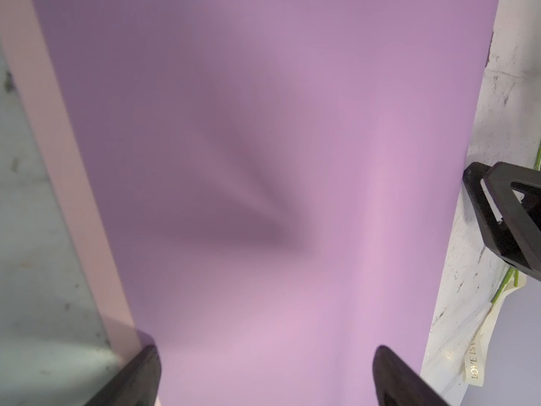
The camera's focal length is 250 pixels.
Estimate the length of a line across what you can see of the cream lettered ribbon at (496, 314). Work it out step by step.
Actual size ~ 22.7 cm
Edge pixels: (468, 383), (512, 278)
Size in pixels = sqrt((512 - 468)**2 + (383 - 278)**2) = 114 px
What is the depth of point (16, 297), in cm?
6.9
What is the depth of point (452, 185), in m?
0.216
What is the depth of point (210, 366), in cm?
11.3
